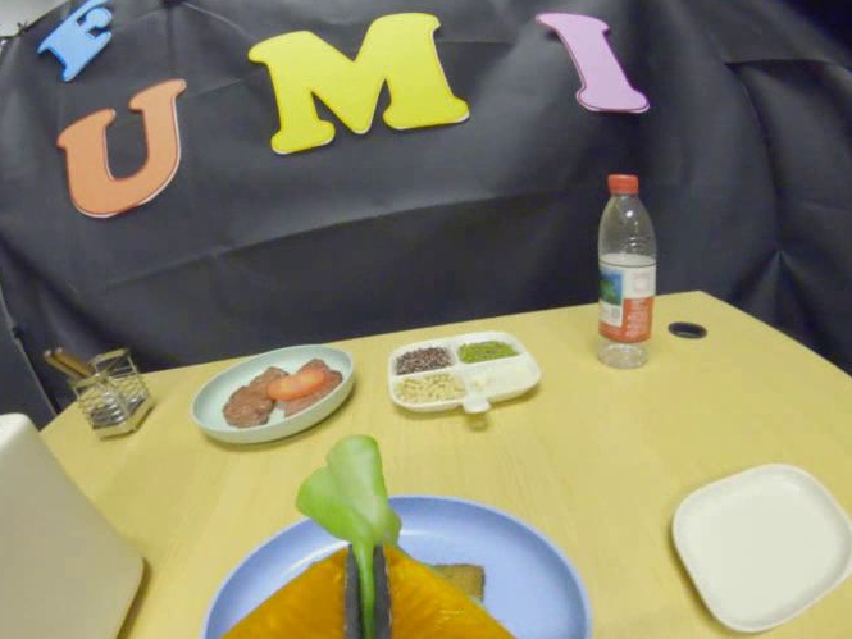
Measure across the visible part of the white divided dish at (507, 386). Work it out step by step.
Physical size ≈ 16.6 cm
Edges: (387, 384), (538, 365)
Size in pixels = √((538 − 387)² + (384 − 365)²) = 152 px
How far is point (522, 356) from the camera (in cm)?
44.5
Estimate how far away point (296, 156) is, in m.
0.623
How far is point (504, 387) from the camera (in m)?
0.398
